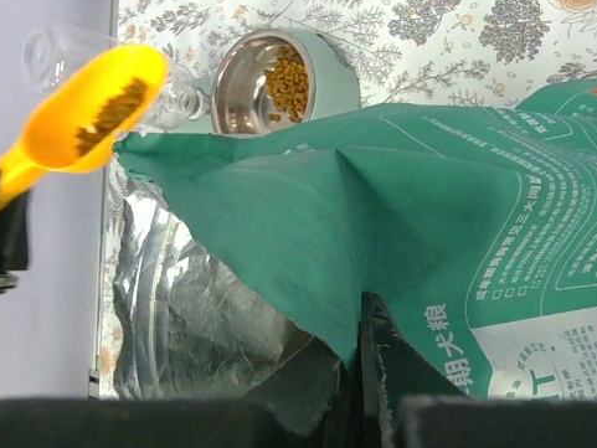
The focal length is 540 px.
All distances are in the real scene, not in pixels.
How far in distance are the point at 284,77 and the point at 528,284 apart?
45.6 centimetres

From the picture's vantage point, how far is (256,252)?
0.371 feet

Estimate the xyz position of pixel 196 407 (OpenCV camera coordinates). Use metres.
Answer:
(-0.006, 0.011, 0.034)

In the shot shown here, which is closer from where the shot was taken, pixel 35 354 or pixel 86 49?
pixel 86 49

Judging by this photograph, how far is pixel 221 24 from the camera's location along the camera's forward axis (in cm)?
65.6

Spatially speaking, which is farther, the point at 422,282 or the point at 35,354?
the point at 35,354

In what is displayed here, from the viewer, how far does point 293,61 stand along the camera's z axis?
566 mm

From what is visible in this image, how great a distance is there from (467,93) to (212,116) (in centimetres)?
26.4

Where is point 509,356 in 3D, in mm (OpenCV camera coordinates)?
(64, 40, 156)

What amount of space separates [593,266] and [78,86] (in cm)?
37.1

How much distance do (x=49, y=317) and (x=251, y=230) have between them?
0.800 metres

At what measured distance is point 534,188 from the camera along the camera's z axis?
5.90 inches

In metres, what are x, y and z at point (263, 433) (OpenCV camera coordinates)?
(-0.002, 0.013, 0.034)

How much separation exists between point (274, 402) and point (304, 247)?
0.043 metres

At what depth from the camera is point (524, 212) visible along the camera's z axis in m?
0.149

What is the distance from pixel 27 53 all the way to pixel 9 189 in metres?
0.135

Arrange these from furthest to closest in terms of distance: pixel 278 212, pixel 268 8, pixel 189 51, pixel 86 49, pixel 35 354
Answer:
pixel 35 354 > pixel 189 51 > pixel 268 8 > pixel 86 49 > pixel 278 212

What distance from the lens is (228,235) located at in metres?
0.118

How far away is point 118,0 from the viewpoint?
0.798 metres

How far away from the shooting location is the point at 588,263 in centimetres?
16.0

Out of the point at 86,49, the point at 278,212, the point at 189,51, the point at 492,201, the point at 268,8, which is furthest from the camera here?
the point at 189,51

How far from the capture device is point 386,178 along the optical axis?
0.462 ft

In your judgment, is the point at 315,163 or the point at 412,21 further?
the point at 412,21
